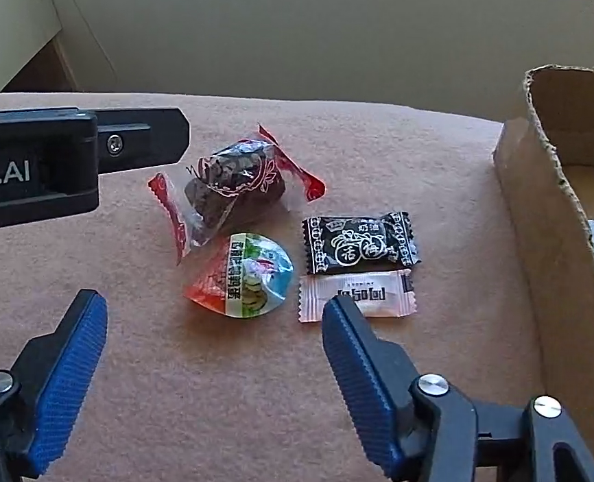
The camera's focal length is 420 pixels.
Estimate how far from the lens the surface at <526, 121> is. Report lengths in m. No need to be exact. 0.16 m, roughly.
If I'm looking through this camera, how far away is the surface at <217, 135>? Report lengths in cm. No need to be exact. Roughly 24 cm from the viewpoint.
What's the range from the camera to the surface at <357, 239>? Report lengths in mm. Around 186 mm.
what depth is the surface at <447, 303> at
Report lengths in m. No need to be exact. Approximately 0.18 m.
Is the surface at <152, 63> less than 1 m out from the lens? yes
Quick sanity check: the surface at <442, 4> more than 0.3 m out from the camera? yes
